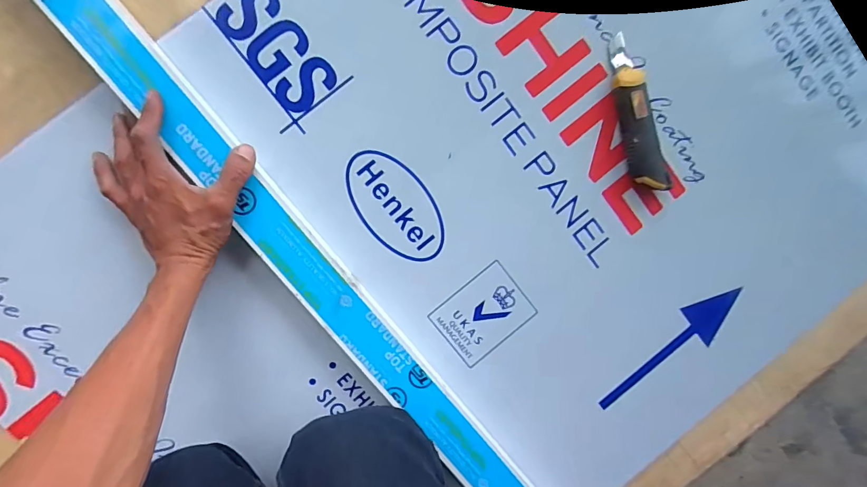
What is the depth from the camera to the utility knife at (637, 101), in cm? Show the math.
Edge pixels: (615, 34), (655, 190)
Actual span parallel to the image plane ≈ 16.5 cm
Span in pixels = √((655 - 615)² + (190 - 34)²) = 161 px
Focal length ≈ 420 px
Distance from the camera = focal length × actual span / span in pixels = 420 × 16.5 / 161 = 43.0 cm
